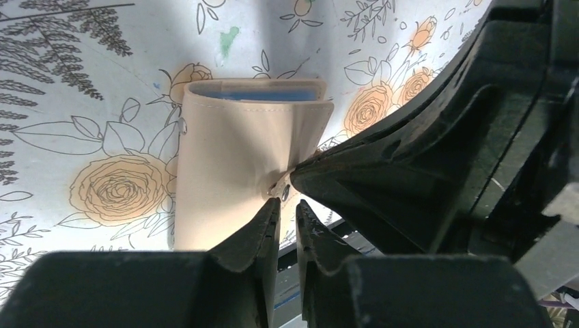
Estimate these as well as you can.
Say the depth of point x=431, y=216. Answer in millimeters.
114 millimeters.
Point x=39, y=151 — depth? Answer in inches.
4.1 inches.
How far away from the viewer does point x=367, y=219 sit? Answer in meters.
0.141 meters.
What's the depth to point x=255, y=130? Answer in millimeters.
128 millimeters.
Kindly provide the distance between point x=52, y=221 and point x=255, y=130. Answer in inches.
3.7 inches.
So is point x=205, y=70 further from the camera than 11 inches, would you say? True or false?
False.
